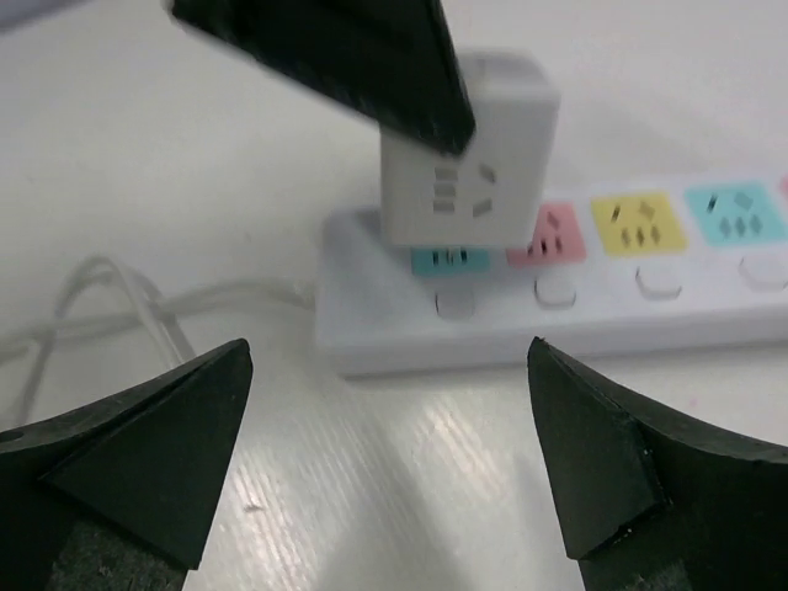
Would a gripper nudging the white power strip near (647, 265) straight to the image's closest side edge push it right or left?
A. left
B. right
B. right
If the image were rotated 180 degrees in its own plane, which side of the white plug near (477, 197) would the white power strip near (647, 265) be on, right or left?
A. right
B. left
B. left
